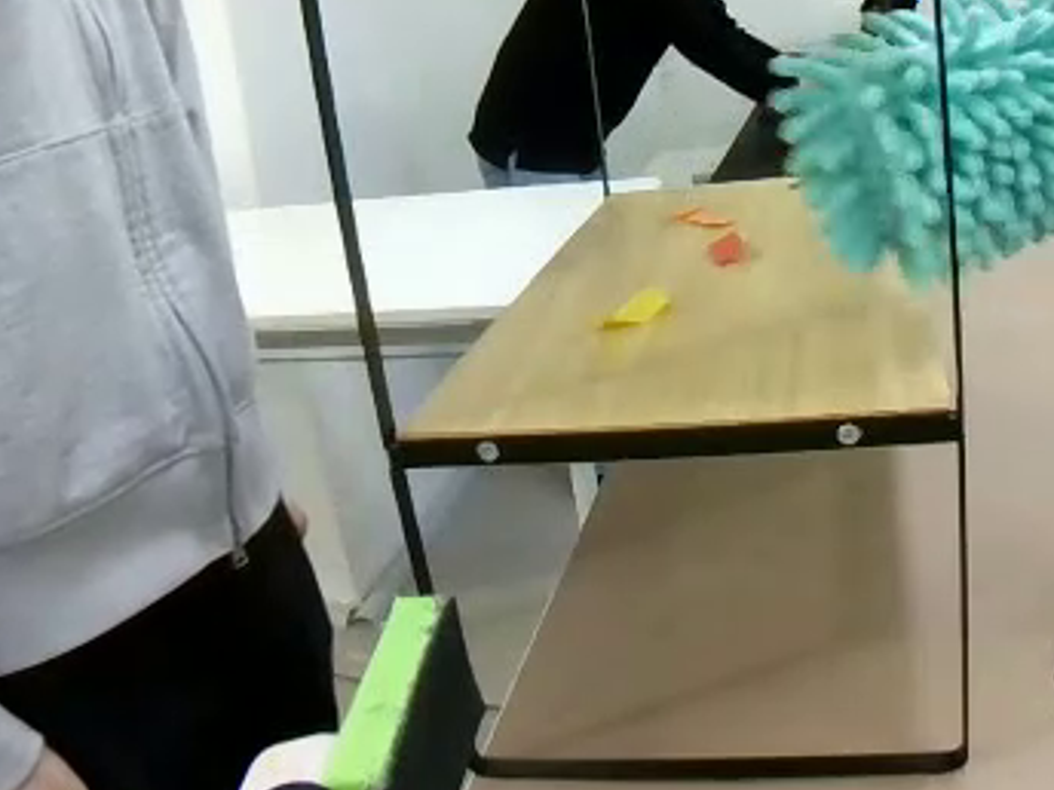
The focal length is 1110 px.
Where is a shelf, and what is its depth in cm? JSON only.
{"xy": [709, 350], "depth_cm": 44.3}
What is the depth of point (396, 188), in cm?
259.4
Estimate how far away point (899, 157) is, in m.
0.38
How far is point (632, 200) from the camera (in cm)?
72.6
